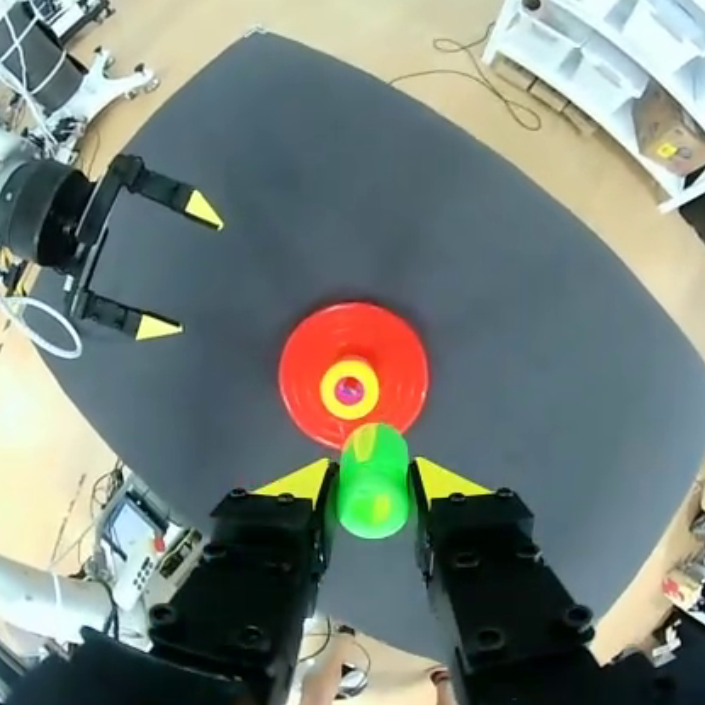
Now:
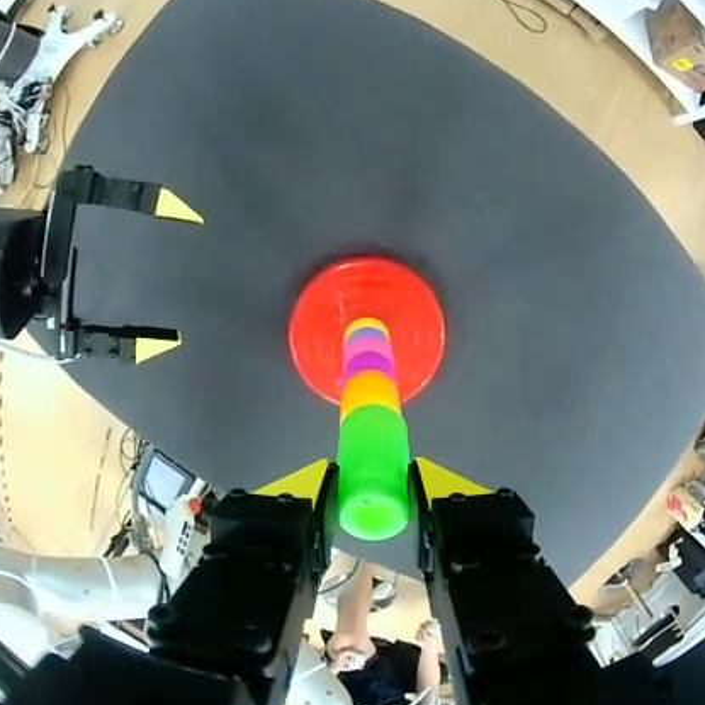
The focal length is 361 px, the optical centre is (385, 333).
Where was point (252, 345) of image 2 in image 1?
[242, 376]
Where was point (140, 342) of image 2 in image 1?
[145, 319]
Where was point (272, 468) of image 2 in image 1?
hidden
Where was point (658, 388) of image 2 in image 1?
[644, 446]
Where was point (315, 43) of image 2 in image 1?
[332, 113]
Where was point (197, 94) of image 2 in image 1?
[227, 143]
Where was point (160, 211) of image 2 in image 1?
[189, 209]
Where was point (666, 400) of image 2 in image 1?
[654, 458]
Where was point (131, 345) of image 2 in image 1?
[137, 320]
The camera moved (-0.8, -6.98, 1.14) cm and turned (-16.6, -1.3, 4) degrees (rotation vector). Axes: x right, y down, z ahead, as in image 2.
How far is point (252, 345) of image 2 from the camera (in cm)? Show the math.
Match in image 1: (242, 376)
Lens distortion: too large to triangulate
Depth by eye ≈ 40.1 cm
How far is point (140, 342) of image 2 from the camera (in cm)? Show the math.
Match in image 1: (145, 319)
Lens distortion: too large to triangulate
Depth by eye ≈ 21.1 cm
